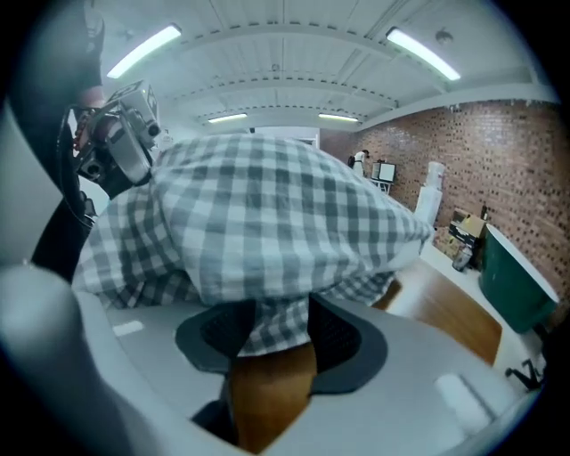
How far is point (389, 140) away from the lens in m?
2.695

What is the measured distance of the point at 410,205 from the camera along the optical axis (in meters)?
2.405

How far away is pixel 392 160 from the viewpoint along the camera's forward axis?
2.771 meters

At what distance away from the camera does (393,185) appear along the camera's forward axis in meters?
2.893

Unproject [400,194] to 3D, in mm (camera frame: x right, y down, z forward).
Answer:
(2792, -756, 2683)

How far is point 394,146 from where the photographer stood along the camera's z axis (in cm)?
259.9

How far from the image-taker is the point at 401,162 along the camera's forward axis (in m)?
2.489

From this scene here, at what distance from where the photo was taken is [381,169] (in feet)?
9.210

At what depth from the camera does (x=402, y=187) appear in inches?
102.20

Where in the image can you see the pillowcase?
(268, 223)

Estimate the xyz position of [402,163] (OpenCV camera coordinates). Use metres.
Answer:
(2.777, -1.487, 2.472)
